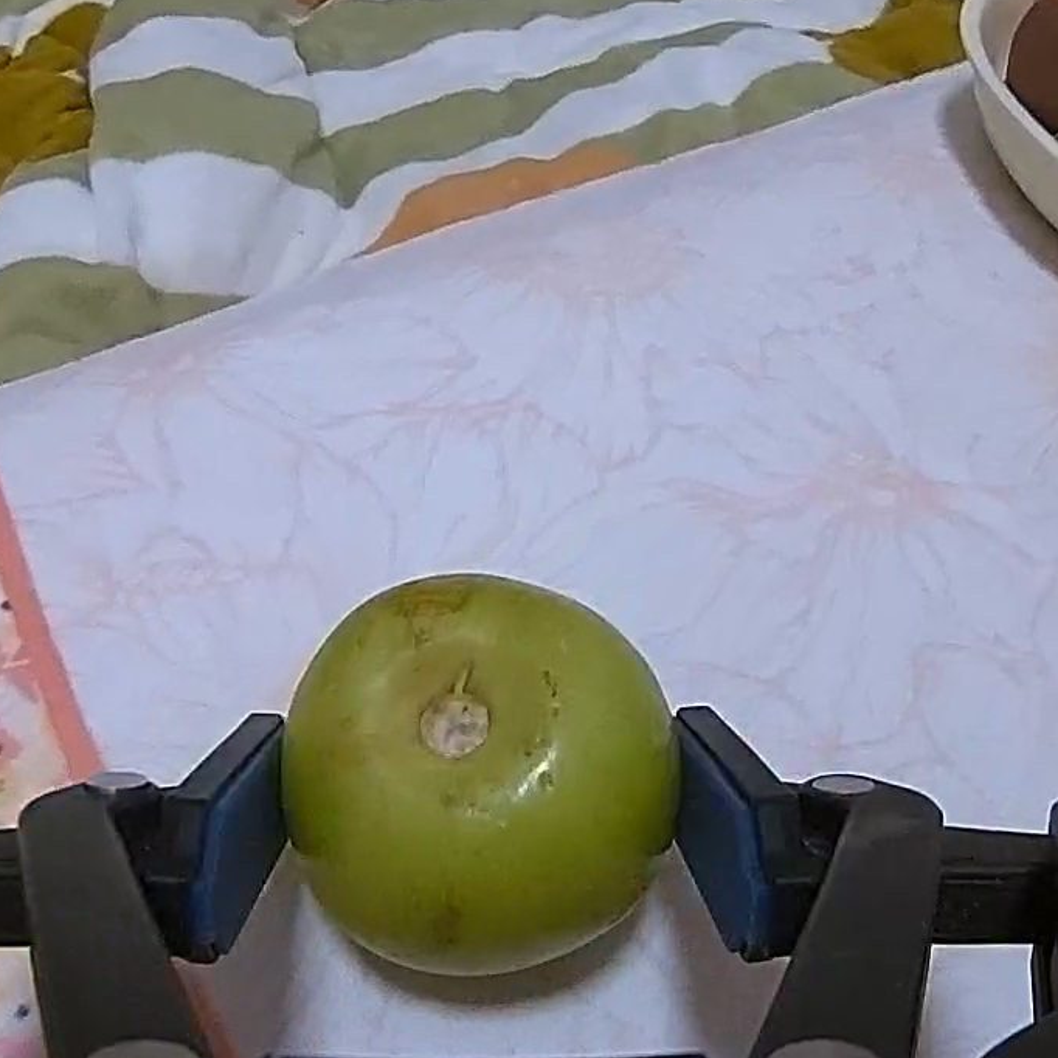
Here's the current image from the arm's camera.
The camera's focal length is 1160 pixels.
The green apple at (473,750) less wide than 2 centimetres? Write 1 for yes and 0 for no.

0

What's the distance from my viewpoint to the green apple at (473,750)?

12.7 centimetres

